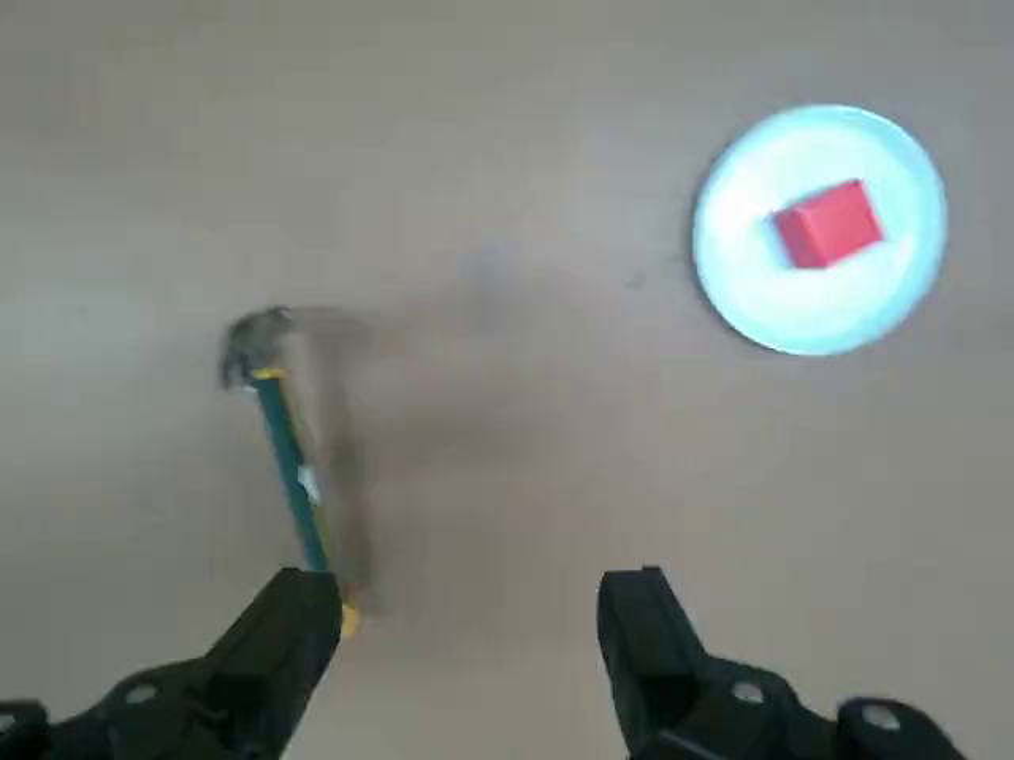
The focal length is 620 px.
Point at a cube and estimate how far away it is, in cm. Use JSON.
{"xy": [823, 222], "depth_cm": 43.3}
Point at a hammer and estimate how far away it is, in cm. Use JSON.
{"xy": [285, 450], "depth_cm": 47.0}
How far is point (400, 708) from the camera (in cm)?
56.8
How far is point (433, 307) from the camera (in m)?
0.499
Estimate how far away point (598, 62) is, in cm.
46.1
